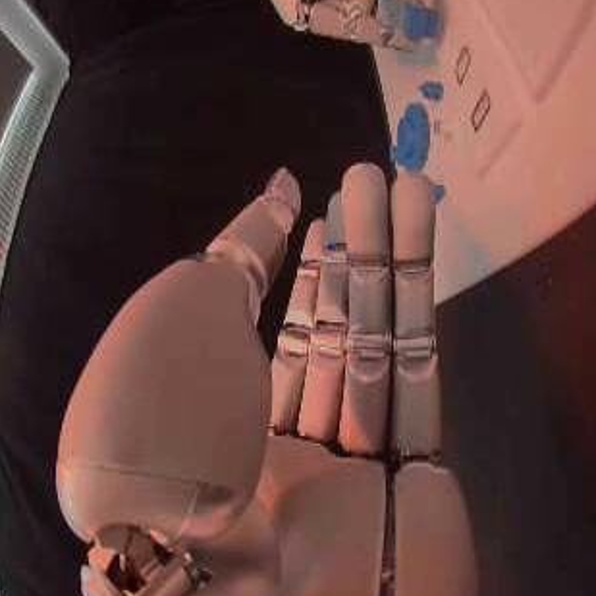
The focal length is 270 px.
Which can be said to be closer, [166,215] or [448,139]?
[448,139]

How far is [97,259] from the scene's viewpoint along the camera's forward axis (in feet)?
2.24

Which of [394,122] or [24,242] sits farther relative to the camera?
[24,242]

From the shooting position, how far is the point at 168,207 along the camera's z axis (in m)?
0.66

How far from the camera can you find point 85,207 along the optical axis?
71.0 centimetres

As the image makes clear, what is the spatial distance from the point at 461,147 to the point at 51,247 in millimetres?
1213

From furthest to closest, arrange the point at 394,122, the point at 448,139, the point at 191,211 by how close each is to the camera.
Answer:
1. the point at 191,211
2. the point at 394,122
3. the point at 448,139

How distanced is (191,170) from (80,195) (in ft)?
1.63

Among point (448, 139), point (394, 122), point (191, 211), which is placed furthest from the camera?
point (191, 211)

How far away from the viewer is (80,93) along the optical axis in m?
0.79

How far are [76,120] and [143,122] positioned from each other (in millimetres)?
465

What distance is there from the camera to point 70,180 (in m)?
0.74

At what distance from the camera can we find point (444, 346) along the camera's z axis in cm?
26.3

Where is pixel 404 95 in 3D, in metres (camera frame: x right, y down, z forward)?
(0.133, -0.187, 0.269)

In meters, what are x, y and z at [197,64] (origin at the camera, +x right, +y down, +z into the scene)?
(-0.314, -0.635, 0.713)

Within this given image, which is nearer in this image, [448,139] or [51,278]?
[448,139]

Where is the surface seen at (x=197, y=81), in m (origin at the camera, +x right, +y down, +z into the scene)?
(-0.302, -0.560, 0.697)

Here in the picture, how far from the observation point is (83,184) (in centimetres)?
72.2

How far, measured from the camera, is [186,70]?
2.322ft

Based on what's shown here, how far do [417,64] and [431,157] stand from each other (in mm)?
80

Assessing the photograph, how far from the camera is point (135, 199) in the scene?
680mm

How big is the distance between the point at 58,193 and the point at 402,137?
1.18m

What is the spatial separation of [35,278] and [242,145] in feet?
3.12
